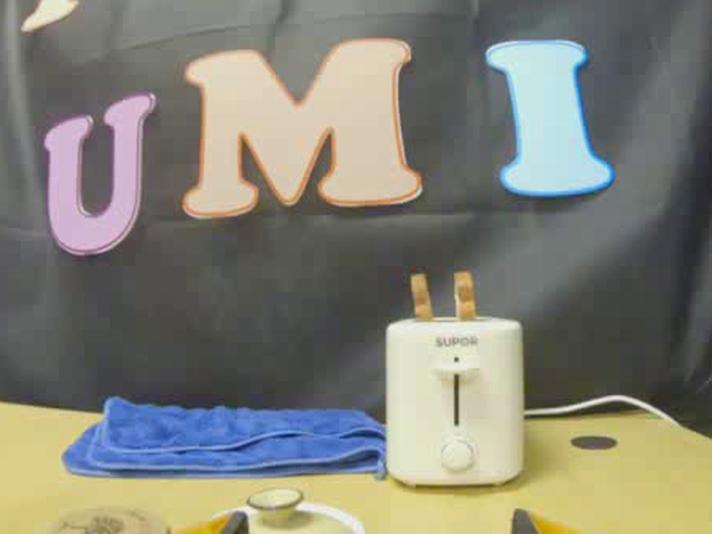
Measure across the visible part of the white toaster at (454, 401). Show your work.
Real span ≈ 13.0 cm
Opposite edges: (386, 401), (523, 401)
Span in the image = 523 − 386 = 137 px
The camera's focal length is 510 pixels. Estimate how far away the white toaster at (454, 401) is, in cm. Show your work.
Distance from the camera = focal length × real span ÷ span in the image = 510 × 13.0 ÷ 137 = 48.4 cm
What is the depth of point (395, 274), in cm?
76.9
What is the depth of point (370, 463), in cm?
52.3
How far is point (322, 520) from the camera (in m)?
0.239
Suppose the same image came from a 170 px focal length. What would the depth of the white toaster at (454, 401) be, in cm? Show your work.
Distance from the camera = focal length × real span ÷ span in the image = 170 × 13.0 ÷ 137 = 16.1 cm
